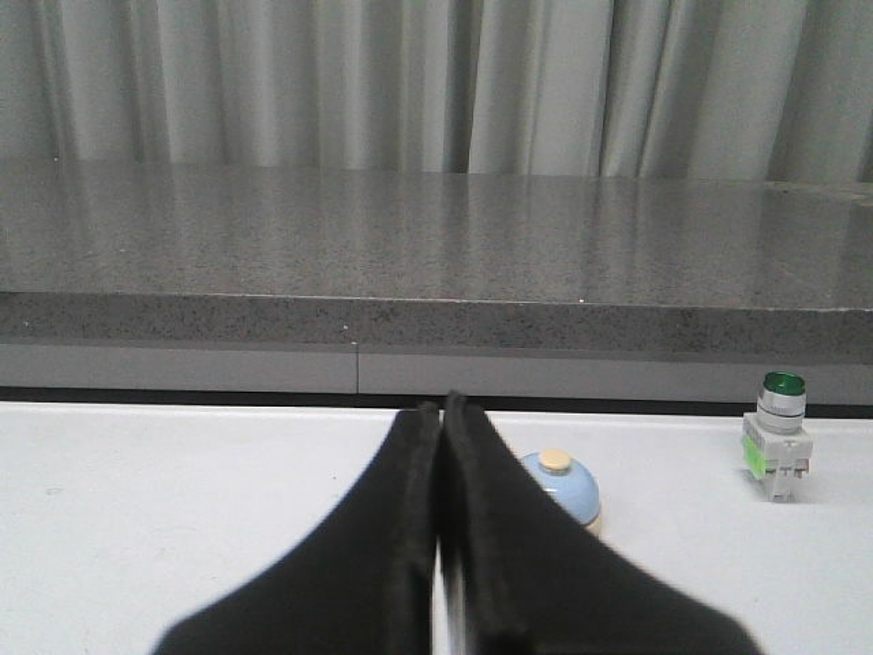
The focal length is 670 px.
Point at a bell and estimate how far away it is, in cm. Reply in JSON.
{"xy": [564, 486], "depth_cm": 39.8}
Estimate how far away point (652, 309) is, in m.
0.514
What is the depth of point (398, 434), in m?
0.113
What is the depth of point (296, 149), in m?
1.120
